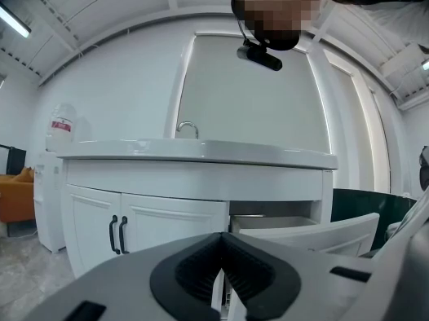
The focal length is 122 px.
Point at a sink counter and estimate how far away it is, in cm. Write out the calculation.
Pixel: (205, 152)
Edges: (196, 161), (197, 139)
Span in pixels = √((197 − 196)² + (161 − 139)²) = 22 px
True span ≈ 5.2 cm
Distance = focal length × true span / span in pixels = 122 × 5.2 / 22 = 28.8 cm
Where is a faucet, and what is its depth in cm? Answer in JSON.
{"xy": [187, 123], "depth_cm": 67.9}
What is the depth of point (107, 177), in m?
0.284
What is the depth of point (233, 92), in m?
1.000
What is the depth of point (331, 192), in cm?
30.3
